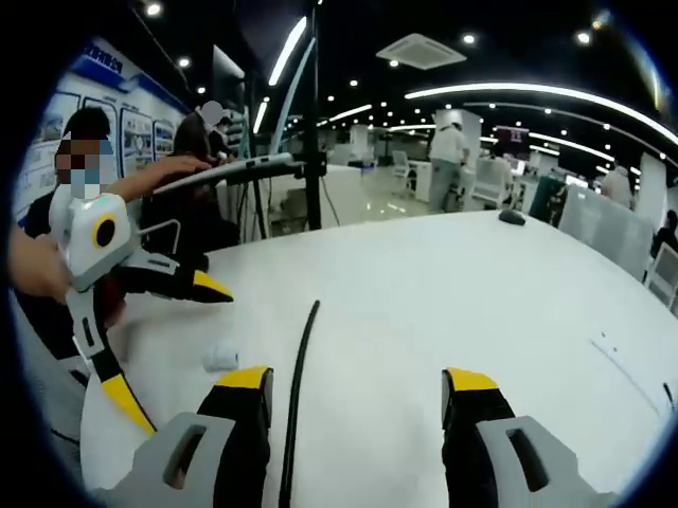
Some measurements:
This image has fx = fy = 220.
Identify whichever of the gland seen at (221, 355) and point (451, 380) lies farther from the camera. -> the gland seen at (221, 355)
Identify whichever of point (197, 358) and point (337, 314) lies farther from the camera. -> point (337, 314)
Identify whichever of point (395, 137) and point (457, 301) lies farther from the camera. -> point (395, 137)
Identify whichever of point (417, 228) and point (356, 114) lies farther from the camera. -> point (356, 114)
